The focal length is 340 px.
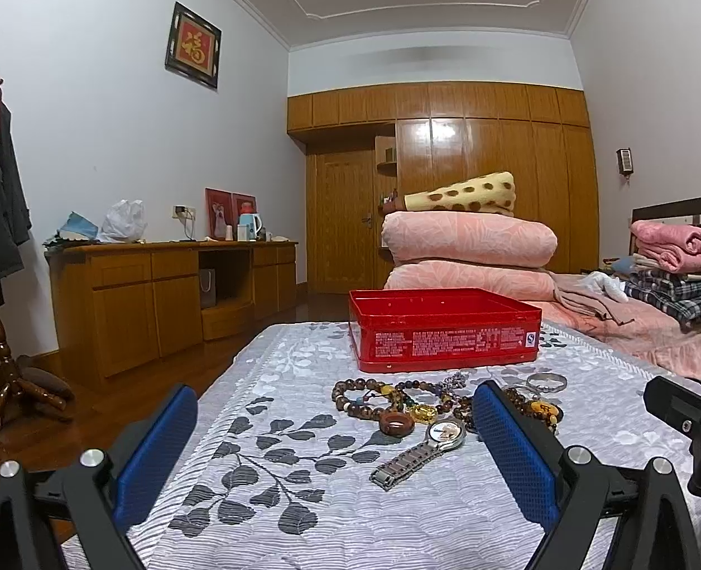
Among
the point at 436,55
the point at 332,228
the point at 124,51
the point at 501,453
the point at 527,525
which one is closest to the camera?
the point at 501,453

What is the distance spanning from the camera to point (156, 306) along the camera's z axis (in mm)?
1559

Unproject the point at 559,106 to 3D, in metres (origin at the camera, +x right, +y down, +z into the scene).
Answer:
(2.370, -1.985, 2.940)

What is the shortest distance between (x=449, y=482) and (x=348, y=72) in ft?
14.085

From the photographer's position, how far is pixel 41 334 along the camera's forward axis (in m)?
1.223

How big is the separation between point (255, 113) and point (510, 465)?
3684mm

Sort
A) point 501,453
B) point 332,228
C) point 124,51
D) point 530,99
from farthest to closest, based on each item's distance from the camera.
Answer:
point 332,228, point 530,99, point 124,51, point 501,453

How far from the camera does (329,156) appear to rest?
4202mm

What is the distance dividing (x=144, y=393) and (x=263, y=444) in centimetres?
141.1

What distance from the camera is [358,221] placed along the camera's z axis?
164.35 inches

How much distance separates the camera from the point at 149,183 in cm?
193.9

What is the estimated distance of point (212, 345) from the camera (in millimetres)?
1954

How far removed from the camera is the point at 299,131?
3.805m

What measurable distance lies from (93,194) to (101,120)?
466mm

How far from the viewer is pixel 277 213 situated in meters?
3.682

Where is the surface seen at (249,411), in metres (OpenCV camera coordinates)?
(-0.089, 0.113, 0.282)

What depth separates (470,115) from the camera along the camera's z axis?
10.629ft

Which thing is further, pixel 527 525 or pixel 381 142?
pixel 381 142

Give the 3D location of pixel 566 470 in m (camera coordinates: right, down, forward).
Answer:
(0.051, 0.043, 0.060)

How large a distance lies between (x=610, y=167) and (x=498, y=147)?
127.3cm

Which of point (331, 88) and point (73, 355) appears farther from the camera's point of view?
point (331, 88)

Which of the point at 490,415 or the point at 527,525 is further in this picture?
the point at 527,525

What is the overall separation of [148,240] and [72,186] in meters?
0.686
